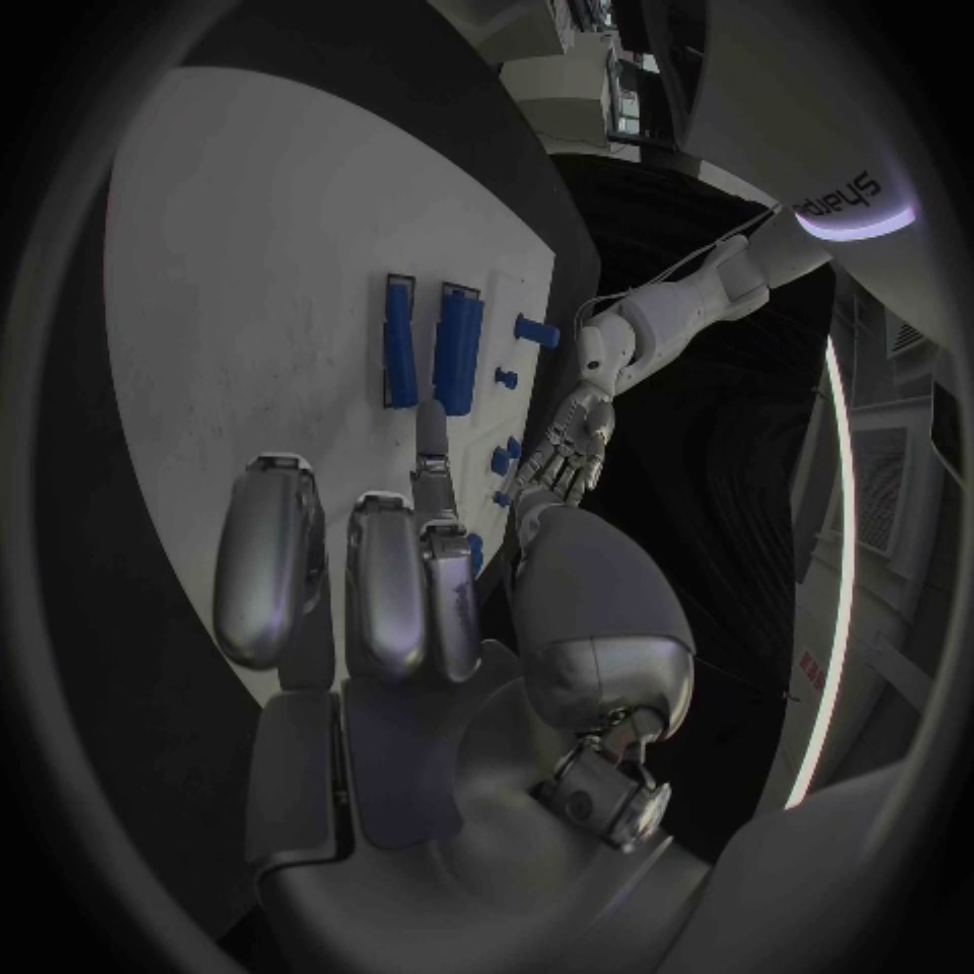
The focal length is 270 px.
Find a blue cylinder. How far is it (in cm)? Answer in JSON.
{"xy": [457, 333], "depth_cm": 15.2}
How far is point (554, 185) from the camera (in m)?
0.245
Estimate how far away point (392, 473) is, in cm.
17.6
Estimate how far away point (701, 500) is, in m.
0.797
